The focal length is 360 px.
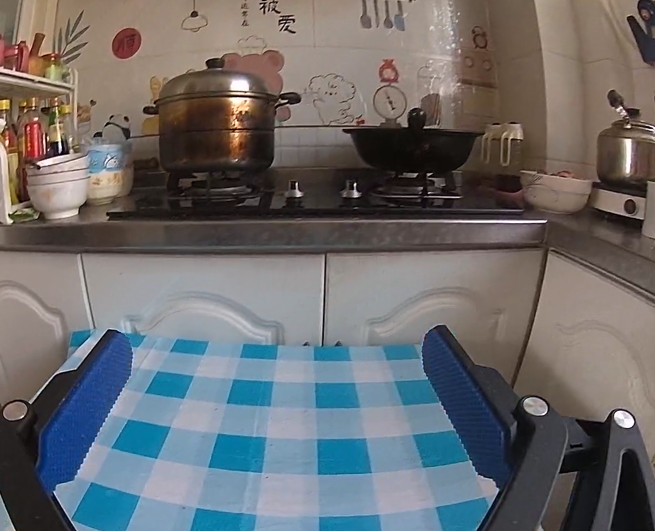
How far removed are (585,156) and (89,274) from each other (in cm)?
122.6

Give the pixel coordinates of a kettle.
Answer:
(632, 148)

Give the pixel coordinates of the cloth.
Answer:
[277, 458]

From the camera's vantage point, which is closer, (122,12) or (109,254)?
(109,254)

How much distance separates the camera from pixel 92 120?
2.928ft

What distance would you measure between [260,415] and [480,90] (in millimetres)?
1091

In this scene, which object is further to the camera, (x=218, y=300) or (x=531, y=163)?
(x=531, y=163)

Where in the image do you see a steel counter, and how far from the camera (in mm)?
[236, 232], 499 mm

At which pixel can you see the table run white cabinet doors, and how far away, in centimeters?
(207, 305), 55.9 centimeters

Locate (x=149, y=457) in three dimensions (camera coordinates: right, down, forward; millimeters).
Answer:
(-182, 214, 319)

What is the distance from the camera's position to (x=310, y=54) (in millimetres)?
912

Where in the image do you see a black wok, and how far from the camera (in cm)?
[413, 148], 66.2 cm

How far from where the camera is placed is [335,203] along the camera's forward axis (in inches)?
23.00

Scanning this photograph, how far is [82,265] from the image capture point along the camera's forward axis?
0.517m

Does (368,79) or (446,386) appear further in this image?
(368,79)

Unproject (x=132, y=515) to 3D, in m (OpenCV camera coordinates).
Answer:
(-0.167, 0.241, 0.242)

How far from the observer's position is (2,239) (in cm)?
46.5

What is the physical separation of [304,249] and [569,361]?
49.6cm

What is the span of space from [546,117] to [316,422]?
898 millimetres

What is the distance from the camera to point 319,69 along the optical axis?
3.048ft

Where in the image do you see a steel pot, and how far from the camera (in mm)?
[218, 123], 617 mm

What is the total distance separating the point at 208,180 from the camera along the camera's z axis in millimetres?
657

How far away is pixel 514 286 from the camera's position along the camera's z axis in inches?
23.87
